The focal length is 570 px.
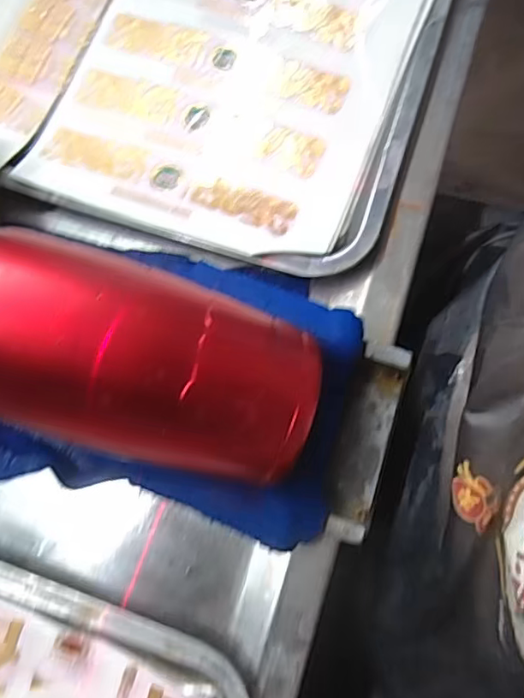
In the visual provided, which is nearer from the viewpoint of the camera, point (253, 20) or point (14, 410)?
point (14, 410)

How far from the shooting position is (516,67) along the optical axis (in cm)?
101.9

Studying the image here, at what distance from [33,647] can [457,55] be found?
443 millimetres

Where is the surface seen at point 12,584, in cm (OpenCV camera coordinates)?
(-13.4, 12.3, 31.4)

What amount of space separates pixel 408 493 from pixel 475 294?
138mm

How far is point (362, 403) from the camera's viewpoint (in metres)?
0.325

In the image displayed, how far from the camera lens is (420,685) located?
339 mm

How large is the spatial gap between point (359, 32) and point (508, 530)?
0.316 m

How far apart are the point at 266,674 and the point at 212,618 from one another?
0.038 meters

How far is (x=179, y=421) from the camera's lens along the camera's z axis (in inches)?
9.81

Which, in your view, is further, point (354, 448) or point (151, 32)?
point (151, 32)

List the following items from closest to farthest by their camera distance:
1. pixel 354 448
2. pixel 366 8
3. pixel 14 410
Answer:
pixel 14 410 < pixel 354 448 < pixel 366 8

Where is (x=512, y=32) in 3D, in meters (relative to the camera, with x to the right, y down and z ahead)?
(0.466, -0.598, 1.020)

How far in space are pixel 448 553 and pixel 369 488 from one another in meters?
0.053

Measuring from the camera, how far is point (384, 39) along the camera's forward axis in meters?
0.367

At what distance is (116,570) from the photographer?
332 millimetres

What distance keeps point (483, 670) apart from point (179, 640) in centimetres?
16.1

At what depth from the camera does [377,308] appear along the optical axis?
0.346 meters

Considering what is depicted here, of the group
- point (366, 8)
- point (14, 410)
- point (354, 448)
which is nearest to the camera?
point (14, 410)

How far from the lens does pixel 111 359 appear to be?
245mm

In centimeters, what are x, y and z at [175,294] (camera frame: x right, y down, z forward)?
(-4.0, -2.7, 25.6)

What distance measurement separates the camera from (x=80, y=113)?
0.367 m
